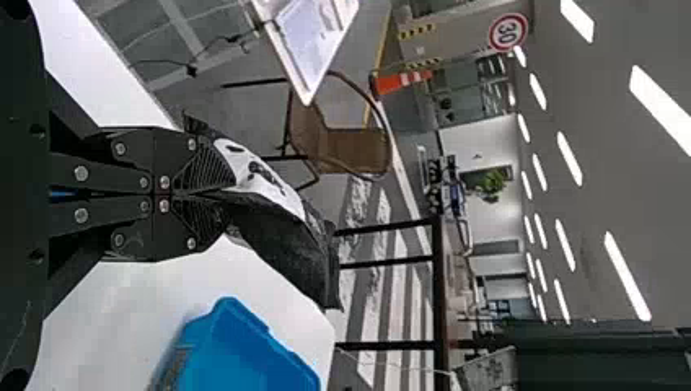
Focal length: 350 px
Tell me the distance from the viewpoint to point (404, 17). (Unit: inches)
It's 331.4 in away.
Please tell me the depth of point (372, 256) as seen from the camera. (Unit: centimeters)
About 371.6 cm from the camera.
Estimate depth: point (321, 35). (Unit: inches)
I'd say 51.1 in.
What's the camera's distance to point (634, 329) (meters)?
About 1.583 m.
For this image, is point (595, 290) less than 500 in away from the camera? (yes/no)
yes
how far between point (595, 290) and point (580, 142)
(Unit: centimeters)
Around 251.4 cm, point to point.
